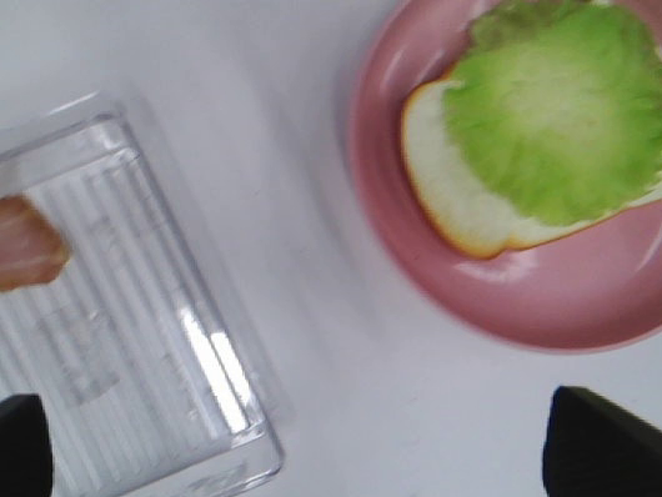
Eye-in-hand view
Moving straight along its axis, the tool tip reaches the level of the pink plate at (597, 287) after 20.7 centimeters.
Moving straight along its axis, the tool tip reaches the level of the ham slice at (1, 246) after 21.0 centimeters.
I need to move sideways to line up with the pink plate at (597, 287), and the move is 16.5 centimeters right.
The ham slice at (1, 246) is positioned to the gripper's left.
